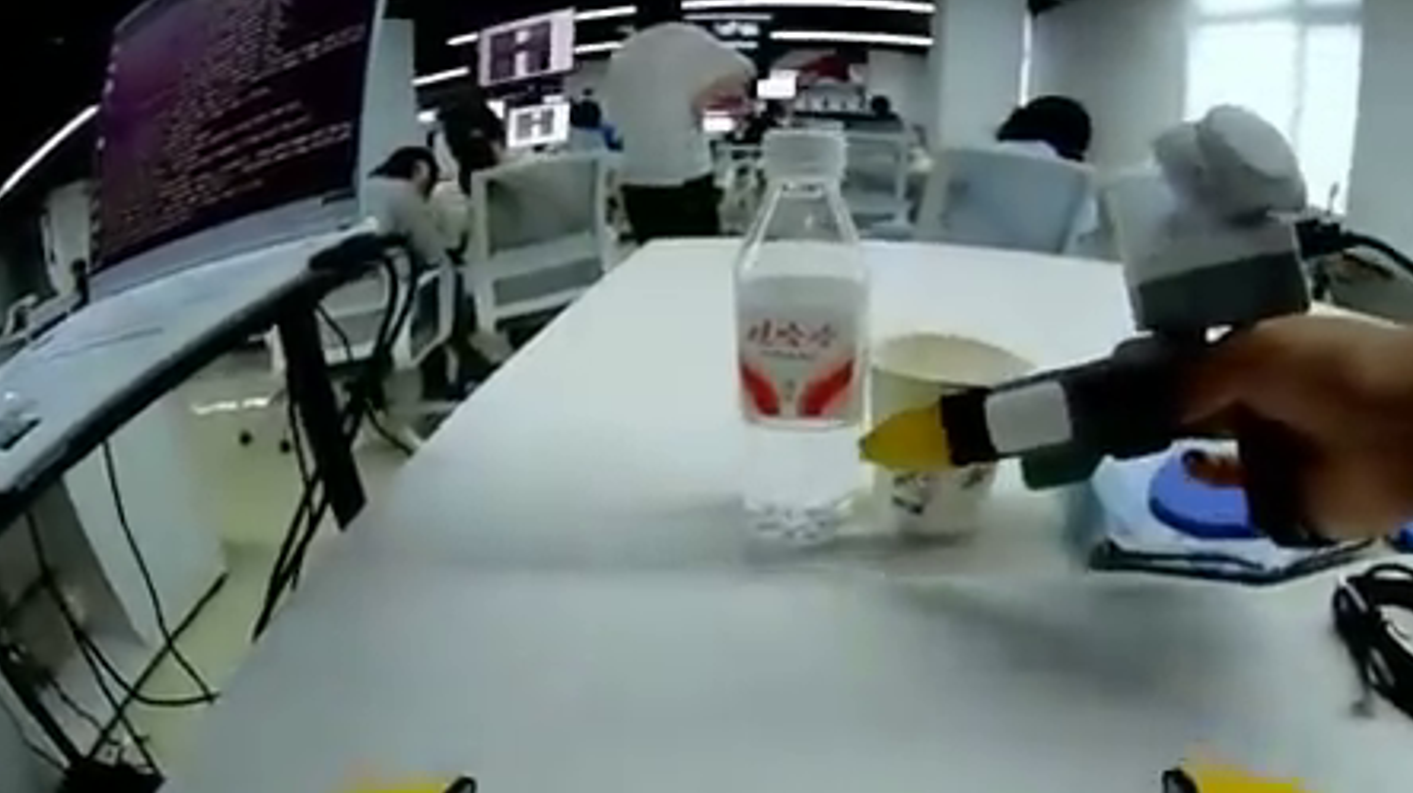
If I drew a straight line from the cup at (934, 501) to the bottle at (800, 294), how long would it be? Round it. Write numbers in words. four inches
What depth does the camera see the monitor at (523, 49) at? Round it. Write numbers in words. ninety-nine inches
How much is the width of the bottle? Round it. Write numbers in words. two inches
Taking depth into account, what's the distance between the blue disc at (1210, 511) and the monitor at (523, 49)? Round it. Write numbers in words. one hundred thirty-six inches
